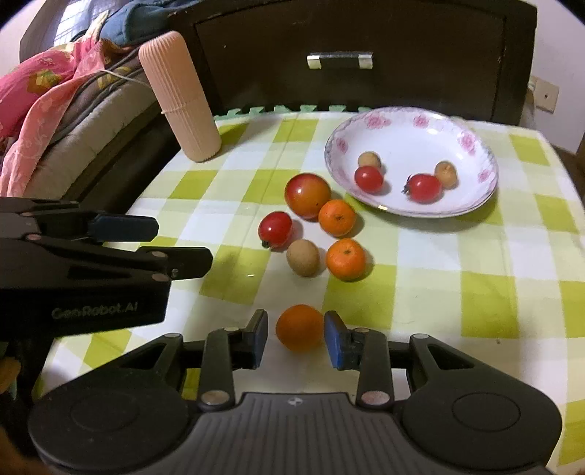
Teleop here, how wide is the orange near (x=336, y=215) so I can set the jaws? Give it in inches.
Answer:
1.2
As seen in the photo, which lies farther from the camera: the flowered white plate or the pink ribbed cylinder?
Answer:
flowered white plate
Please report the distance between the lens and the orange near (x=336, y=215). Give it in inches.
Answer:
9.0
